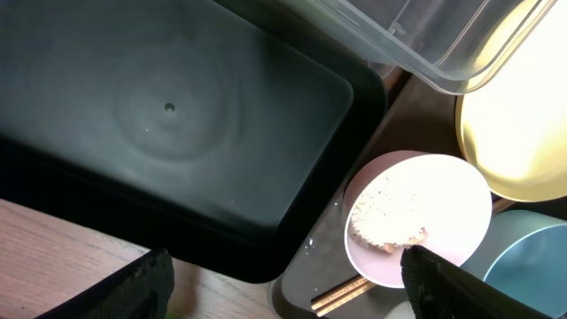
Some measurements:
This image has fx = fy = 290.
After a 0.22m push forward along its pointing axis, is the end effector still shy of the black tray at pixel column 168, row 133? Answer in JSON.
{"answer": false}
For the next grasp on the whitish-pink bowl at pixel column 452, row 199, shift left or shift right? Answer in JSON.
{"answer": "right"}
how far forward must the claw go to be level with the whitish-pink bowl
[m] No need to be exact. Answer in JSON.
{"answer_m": 0.14}
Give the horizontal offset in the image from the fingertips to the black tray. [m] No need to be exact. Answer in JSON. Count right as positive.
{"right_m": -0.09}
